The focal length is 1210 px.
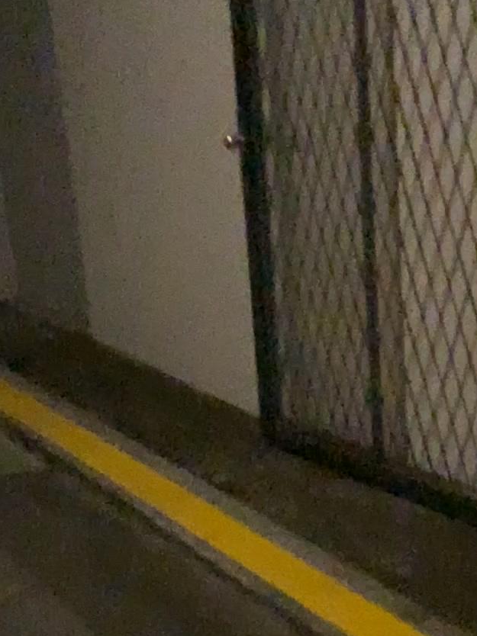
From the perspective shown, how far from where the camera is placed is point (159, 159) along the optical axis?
511cm

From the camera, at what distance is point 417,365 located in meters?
3.70

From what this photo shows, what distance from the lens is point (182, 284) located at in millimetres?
5024

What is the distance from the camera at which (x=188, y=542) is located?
3.65 metres

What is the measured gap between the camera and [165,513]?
3863 mm

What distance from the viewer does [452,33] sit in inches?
133

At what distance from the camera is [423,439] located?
3709mm

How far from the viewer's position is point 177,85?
16.0 feet

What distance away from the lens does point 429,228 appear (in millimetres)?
3573
